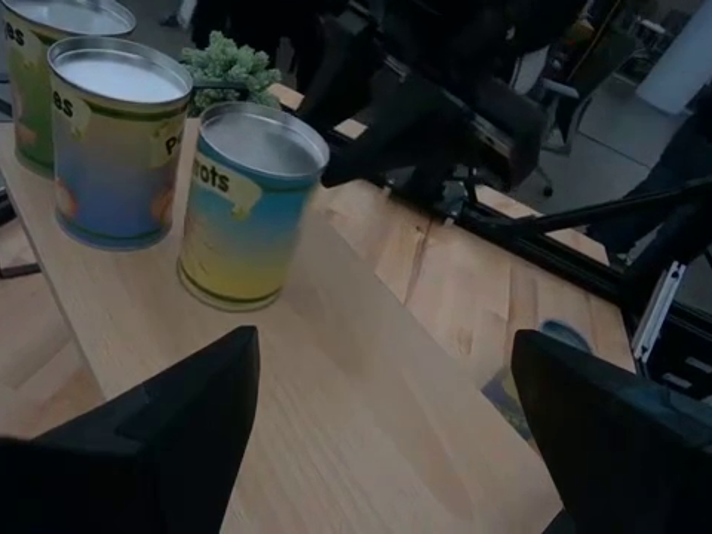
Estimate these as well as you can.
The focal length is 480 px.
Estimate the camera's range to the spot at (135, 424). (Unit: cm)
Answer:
6.2
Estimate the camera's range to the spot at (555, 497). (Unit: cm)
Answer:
27.2
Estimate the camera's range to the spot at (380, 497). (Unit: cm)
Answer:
23.6
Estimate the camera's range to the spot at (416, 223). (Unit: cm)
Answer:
72.1
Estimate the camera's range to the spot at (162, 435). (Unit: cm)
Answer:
6.1
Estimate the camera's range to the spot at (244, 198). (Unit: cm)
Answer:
23.6
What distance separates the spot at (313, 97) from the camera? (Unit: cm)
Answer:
28.5
